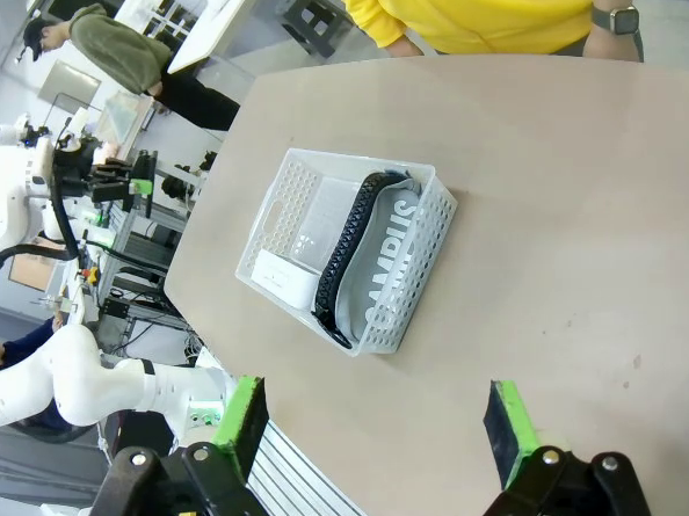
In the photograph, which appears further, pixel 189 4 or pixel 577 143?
pixel 189 4

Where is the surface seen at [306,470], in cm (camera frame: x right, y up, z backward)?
(-7.0, -38.7, -69.8)

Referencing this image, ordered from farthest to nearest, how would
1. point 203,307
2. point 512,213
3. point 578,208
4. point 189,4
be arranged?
point 189,4
point 203,307
point 512,213
point 578,208

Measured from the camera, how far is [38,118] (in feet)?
14.264

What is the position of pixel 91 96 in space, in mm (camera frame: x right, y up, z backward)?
(-3491, 2215, -4751)

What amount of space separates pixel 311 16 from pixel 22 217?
2.301 m

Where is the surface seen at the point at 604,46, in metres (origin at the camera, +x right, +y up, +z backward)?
(0.327, 0.267, -0.410)

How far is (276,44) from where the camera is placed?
312.6 centimetres

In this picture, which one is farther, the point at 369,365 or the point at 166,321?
the point at 166,321

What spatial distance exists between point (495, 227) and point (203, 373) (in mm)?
751

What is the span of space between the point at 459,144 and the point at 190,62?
156.3 centimetres

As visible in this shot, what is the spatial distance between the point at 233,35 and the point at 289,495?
5.208 feet

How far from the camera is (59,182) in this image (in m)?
0.571

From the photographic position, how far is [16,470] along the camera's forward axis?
216.6 cm

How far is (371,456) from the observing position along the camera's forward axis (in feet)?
1.486

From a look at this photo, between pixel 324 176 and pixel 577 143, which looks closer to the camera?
pixel 577 143

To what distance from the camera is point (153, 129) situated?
4.853 metres

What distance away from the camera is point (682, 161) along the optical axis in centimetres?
30.1

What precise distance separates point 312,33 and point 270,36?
1.117 meters

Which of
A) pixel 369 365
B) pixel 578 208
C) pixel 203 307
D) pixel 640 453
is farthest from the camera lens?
pixel 203 307

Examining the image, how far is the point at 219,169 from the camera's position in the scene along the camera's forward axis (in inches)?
37.82

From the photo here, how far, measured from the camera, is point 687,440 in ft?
0.785

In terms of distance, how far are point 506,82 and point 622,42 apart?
169 millimetres
